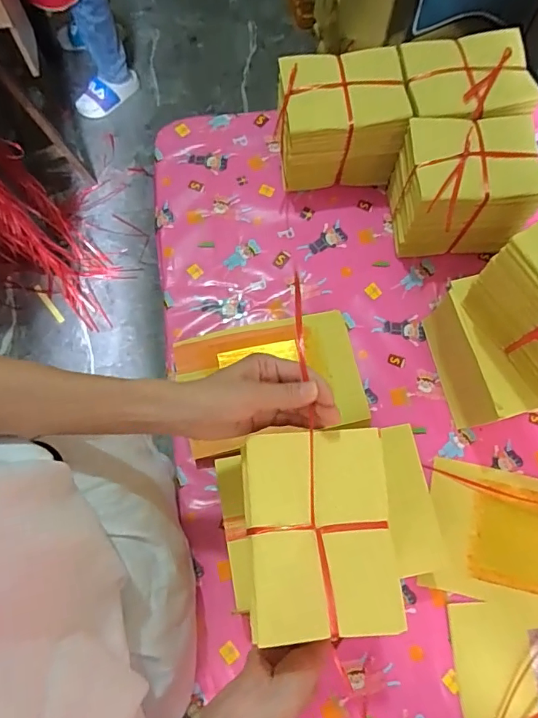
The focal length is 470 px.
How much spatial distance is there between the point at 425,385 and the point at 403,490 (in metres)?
0.173

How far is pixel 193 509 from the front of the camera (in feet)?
1.900

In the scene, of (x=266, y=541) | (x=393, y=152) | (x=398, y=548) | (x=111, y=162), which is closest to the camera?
(x=266, y=541)

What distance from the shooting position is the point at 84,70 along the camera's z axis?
1866mm

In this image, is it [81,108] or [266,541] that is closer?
[266,541]

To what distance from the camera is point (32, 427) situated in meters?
0.371

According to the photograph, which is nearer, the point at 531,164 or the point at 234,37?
the point at 531,164

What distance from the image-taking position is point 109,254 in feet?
4.992

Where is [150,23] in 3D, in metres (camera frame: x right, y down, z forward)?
(-0.440, -1.242, 1.836)

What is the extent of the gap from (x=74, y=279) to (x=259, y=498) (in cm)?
127.3

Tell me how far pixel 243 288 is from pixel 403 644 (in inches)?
19.60

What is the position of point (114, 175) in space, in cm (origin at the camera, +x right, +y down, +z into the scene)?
(-50.9, -60.2, 160.0)

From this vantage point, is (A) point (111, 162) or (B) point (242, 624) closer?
(B) point (242, 624)

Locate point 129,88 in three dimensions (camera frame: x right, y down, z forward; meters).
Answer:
(-0.472, -0.909, 1.660)

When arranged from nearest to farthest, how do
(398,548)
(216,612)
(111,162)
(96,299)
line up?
(398,548), (216,612), (96,299), (111,162)

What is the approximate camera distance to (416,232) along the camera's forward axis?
63.4 centimetres

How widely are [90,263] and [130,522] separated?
123.6 cm

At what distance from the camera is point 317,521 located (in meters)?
0.371

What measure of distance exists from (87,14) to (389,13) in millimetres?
841

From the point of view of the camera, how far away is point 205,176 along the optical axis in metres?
0.729

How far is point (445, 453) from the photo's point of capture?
1.964ft

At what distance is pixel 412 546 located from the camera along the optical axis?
48.8cm

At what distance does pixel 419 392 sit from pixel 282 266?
0.261 meters
